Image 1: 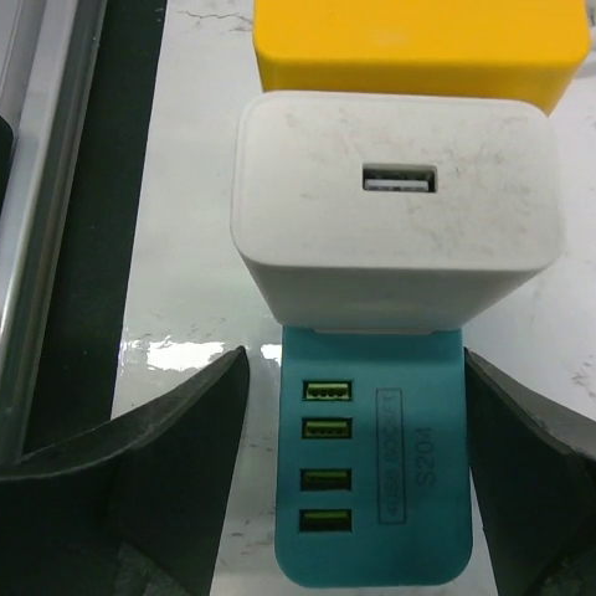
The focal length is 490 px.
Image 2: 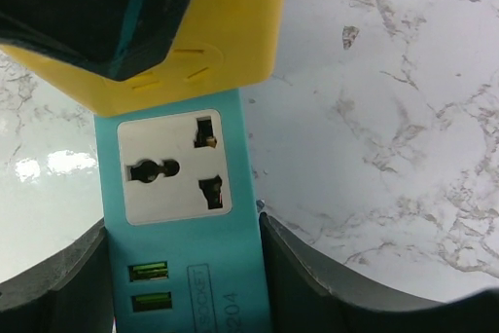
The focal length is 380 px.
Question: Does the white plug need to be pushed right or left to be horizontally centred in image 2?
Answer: right

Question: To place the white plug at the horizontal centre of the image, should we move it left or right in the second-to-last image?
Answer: left

